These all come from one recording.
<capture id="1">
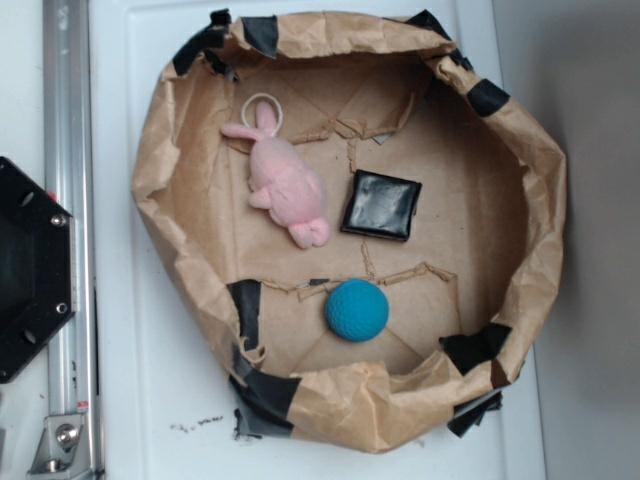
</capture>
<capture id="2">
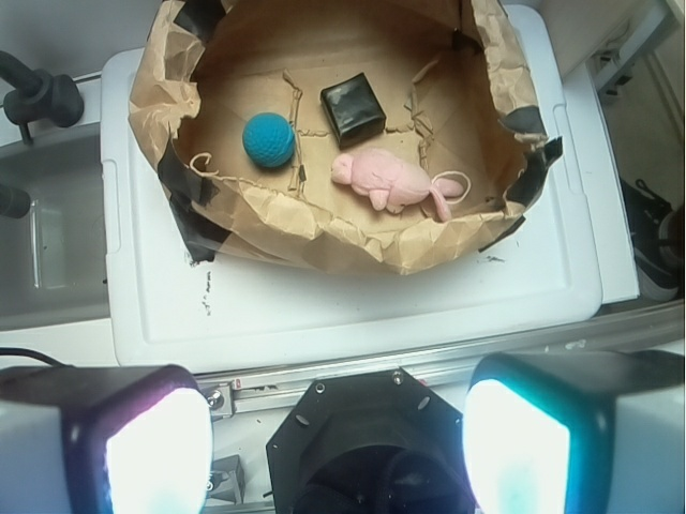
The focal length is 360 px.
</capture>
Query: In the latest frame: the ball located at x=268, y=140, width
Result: 1.6 inches.
